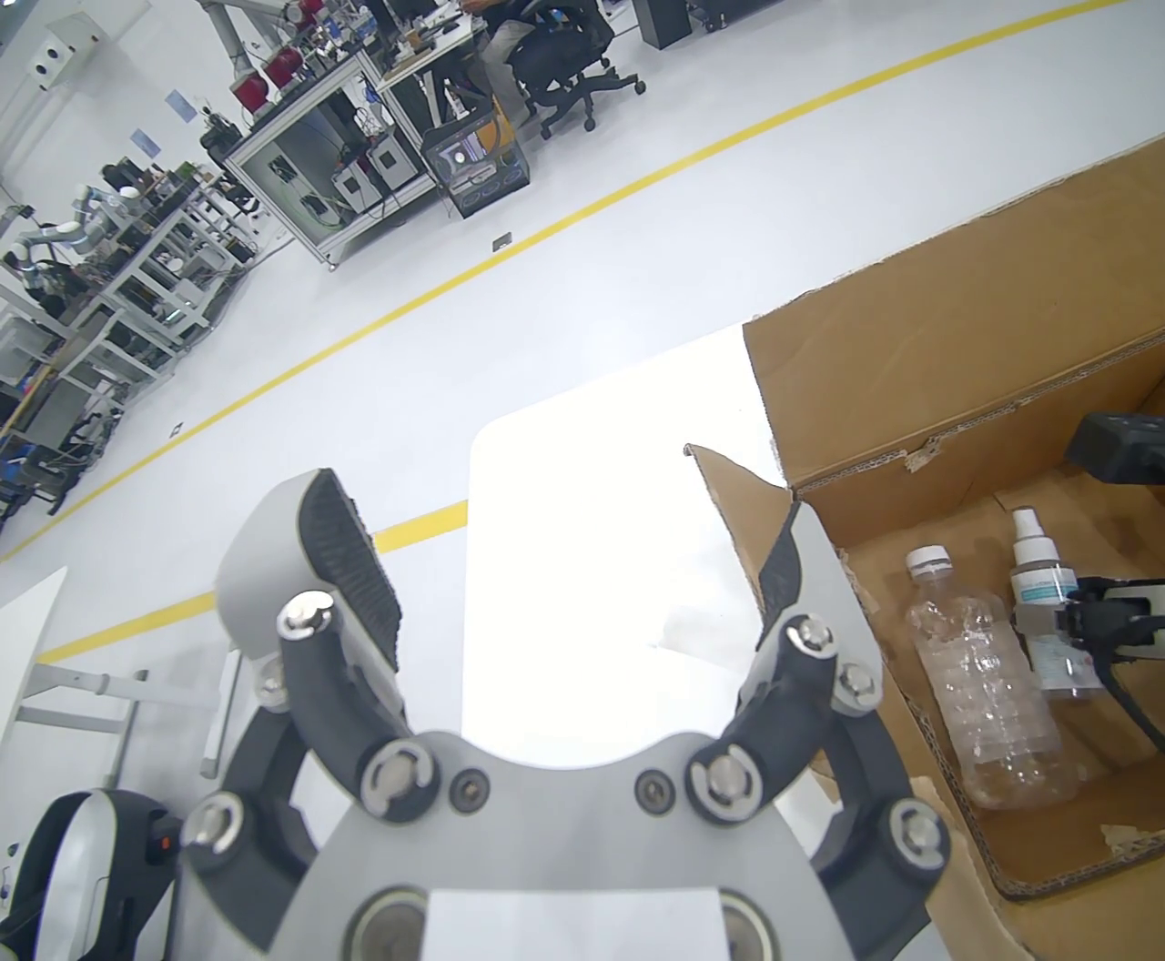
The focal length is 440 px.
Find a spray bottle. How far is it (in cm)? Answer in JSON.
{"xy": [1036, 573], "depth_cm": 29.4}
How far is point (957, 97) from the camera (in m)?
1.494
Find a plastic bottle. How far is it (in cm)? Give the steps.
Position in the image: (981, 693)
Edge pixels: (933, 694), (1027, 661)
Span in the image = sqrt((1027 - 933)^2 + (694 - 661)^2) = 100 px
True span: about 6.8 cm
Distance from the camera = focal length * true span / span in the image = 440 * 6.8 / 100 = 29.9 cm
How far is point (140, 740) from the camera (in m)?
1.601
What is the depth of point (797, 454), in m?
0.288
